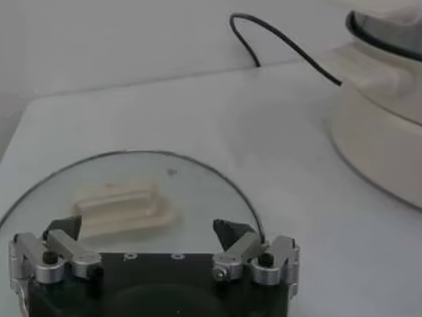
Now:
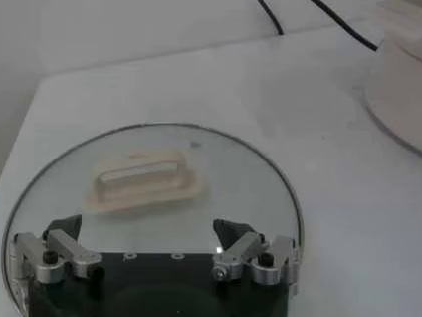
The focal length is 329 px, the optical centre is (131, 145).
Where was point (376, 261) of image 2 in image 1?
[331, 288]
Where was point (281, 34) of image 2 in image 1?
[257, 66]
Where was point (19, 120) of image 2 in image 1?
[5, 141]
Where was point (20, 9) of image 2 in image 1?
[10, 36]
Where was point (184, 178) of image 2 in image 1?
[158, 206]
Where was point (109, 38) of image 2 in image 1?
[95, 66]
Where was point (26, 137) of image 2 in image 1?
[10, 160]
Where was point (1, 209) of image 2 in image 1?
out of view
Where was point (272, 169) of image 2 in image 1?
[241, 198]
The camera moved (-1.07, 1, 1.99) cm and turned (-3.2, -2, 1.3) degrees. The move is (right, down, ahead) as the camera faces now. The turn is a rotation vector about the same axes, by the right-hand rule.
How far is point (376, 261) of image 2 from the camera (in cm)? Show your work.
Match in image 1: (331, 288)
Lens distortion: too large to triangulate
Estimated depth ≈ 24.5 cm
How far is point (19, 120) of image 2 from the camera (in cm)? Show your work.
Match in image 1: (5, 141)
Lens distortion: small
Corrected for the turn = (5, 141) rotated by (3.2, 2, -1.3) degrees = (18, 125)
Disparity in y = 125 - 120 = 5 px, too small to triangulate
Estimated depth ≈ 67.3 cm
